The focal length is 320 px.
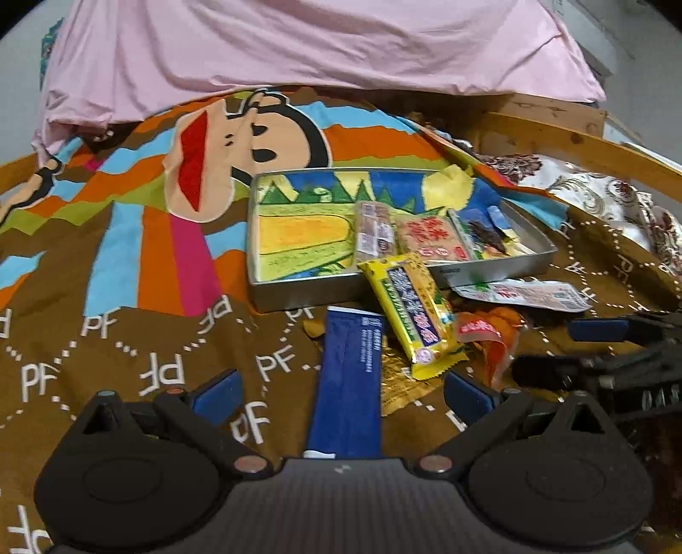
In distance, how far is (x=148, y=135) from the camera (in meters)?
0.452

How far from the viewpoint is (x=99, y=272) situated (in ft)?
0.703

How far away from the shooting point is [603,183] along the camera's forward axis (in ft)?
1.324

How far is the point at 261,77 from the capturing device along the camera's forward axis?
0.547 m

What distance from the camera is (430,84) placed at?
604 millimetres

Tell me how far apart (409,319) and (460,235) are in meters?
0.183

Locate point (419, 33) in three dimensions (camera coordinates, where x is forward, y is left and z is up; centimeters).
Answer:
(52.4, -17.3, 60.0)

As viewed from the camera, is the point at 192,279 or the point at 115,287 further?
the point at 192,279

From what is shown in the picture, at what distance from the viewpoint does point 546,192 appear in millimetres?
397

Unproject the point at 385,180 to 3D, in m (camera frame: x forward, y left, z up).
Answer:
(0.474, -0.065, 0.181)

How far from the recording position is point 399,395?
19.6cm

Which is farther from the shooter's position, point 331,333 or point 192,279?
point 192,279

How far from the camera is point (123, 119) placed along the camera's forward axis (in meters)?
0.510

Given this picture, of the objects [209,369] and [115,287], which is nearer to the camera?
[209,369]

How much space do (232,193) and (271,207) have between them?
2.29 inches

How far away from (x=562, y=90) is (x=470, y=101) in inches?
11.12

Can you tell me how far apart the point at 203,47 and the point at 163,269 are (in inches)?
24.80

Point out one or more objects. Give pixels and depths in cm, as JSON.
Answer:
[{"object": "blue packet", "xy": [349, 383], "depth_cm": 18.0}, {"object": "bed", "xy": [127, 350], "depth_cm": 17.2}, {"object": "pink sheet", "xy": [299, 43], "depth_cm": 54.3}, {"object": "yellow-green snack bar", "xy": [416, 311], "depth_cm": 23.7}, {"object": "metal tray", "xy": [299, 295], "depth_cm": 27.1}]
